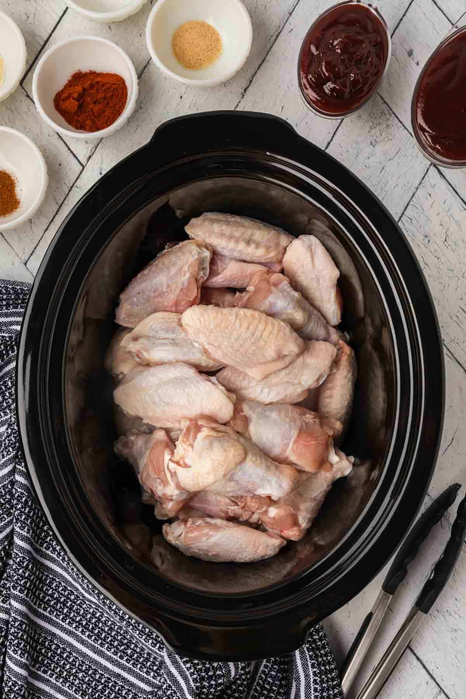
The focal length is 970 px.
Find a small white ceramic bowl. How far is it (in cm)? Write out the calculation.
Location: (81, 61)
Edges: (35, 98), (128, 57)
Size in the image = sqrt((128 - 35)^2 + (98 - 57)^2) = 102 px
Actual size: about 7.9 cm
Distance from the camera = focal length * actual size / size in the image = 970 * 7.9 / 102 = 75.1 cm
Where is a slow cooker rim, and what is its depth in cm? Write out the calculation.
Location: (101, 182)
Edges: (35, 287), (426, 287)
Size in the image = 426 - 35 = 391 px
Actual size: about 24.9 cm
Distance from the camera = focal length * actual size / size in the image = 970 * 24.9 / 391 = 61.8 cm
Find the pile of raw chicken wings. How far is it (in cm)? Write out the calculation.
Location: (234, 386)
Edges: (231, 559), (234, 215)
Size in the image = sqrt((234 - 231)^2 + (559 - 215)^2) = 344 px
Actual size: about 23.4 cm
Distance from the camera = focal length * actual size / size in the image = 970 * 23.4 / 344 = 66.0 cm
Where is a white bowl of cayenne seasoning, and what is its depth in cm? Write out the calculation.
Location: (85, 87)
Edges: (32, 81), (137, 94)
Size in the image = sqrt((137 - 32)^2 + (94 - 81)^2) = 106 px
Actual size: about 8.2 cm
Distance from the camera = focal length * actual size / size in the image = 970 * 8.2 / 106 = 75.0 cm
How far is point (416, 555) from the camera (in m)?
0.75
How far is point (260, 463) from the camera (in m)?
0.64
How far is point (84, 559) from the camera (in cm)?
61.7
